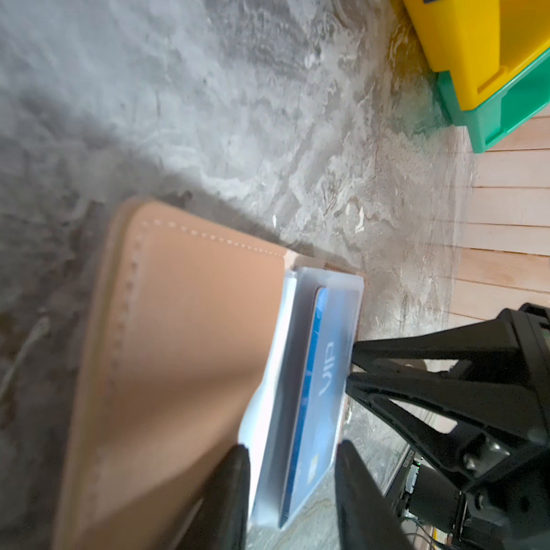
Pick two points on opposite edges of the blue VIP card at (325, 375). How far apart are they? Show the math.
True span: about 8.6 cm
Endpoints: (306, 499), (339, 289)
Span in pixels = sqrt((339 - 306)^2 + (499 - 289)^2) = 213 px
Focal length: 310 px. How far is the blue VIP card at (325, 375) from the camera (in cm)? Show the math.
Depth = focal length * true span / span in pixels = 310 * 8.6 / 213 = 12.5 cm
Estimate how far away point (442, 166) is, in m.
0.317
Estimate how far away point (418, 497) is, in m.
0.414
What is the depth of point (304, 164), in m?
0.118
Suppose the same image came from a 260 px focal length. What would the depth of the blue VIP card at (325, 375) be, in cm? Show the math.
Depth = focal length * true span / span in pixels = 260 * 8.6 / 213 = 10.5 cm
